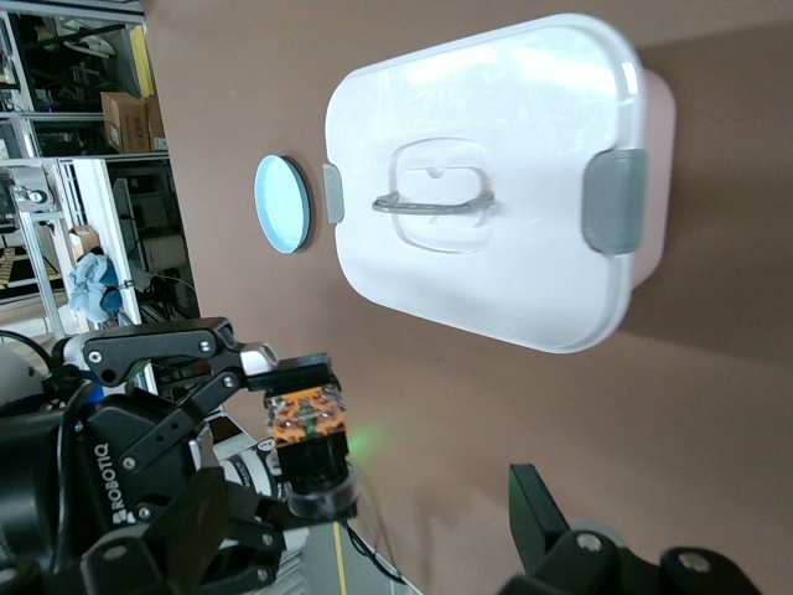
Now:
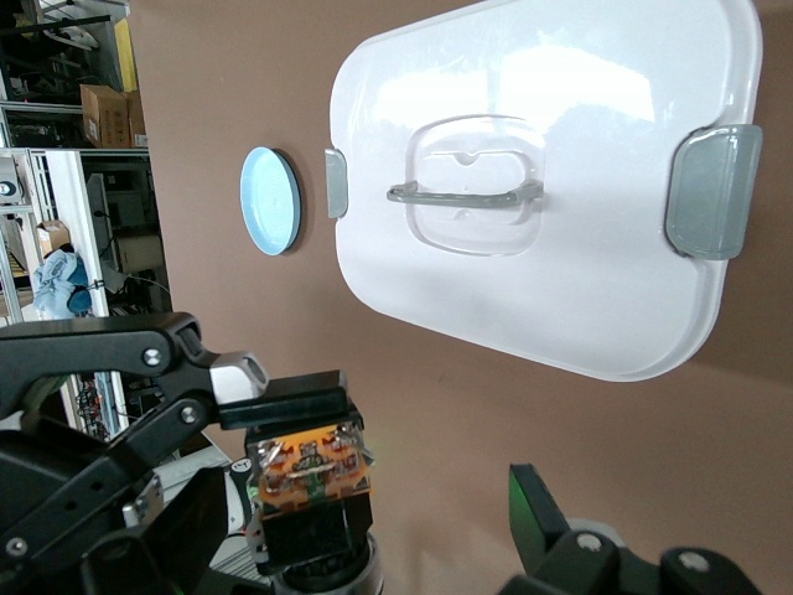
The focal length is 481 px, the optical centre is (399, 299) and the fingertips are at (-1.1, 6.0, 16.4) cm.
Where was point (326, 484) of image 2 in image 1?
[315, 425]
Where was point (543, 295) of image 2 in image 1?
[500, 285]
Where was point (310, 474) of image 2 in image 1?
[305, 418]
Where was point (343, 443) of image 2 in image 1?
[326, 398]
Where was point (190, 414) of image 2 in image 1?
[229, 382]
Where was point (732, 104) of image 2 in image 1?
[624, 133]
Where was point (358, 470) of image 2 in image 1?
[336, 416]
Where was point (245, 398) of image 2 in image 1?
[263, 371]
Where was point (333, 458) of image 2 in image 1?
[320, 408]
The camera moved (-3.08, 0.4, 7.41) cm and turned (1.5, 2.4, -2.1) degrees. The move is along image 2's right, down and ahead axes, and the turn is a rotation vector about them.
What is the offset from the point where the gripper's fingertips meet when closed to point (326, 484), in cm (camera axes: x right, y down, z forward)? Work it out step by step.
Match in image 1: (315, 425)
Lens distortion: small
With the camera's turn undone = (315, 425) rotated by (-1.5, -2.4, 2.1) degrees = (289, 436)
Parallax in y = 436 - 484 = -48 px
Pixels from centre = 436 - 299 = 137 px
Depth = (focal length * move down - pixels from centre * move ahead) / parallax = (481 * 0.4 - 137 * 7.41) / (-48) = (192.4 - 1015.17) / (-48) = -822.77 / (-48) = 17.1 cm
Right of the camera = (x - centre x) * depth / focal length = (326 - 399) * 17.1 / 481 = -2.6 cm
Down from the camera = (y - centre y) * depth / focal length = (484 - 299) * 17.1 / 481 = 6.6 cm
Offset = (right, down, depth) - fingertips = (-2.6, 6.6, 17.1) - (-1.1, 6.0, 16.4) = (-1.5, 0.6, 0.7) cm
Is that point where the fingertips would close? maybe
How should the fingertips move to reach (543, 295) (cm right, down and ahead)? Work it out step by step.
Match in image 1: (500, 285)
Lens distortion: small
With the camera's turn undone = (500, 285) rotated by (-1.5, -2.4, 2.1) degrees = (479, 301)
Parallax in x = 479 - 543 = -64 px
Pixels from centre = 479 - 399 = 80 px
Depth = (focal length * move right - pixels from centre * move ahead) / parallax = (481 * (-3.08) - 80 * 7.41) / (-64) = (-1481.48 - 592.8) / (-64) = -2074.28 / (-64) = 32.4 cm
Right of the camera = (x - centre x) * depth / focal length = (543 - 399) * 32.4 / 481 = 9.7 cm
Down from the camera = (y - centre y) * depth / focal length = (295 - 299) * 32.4 / 481 = -0.3 cm
Offset = (right, down, depth) - fingertips = (9.7, -0.3, 32.4) - (-1.1, 6.0, 16.4) = (10.8, -6.3, 16.0) cm
Is that point where the fingertips would close? no
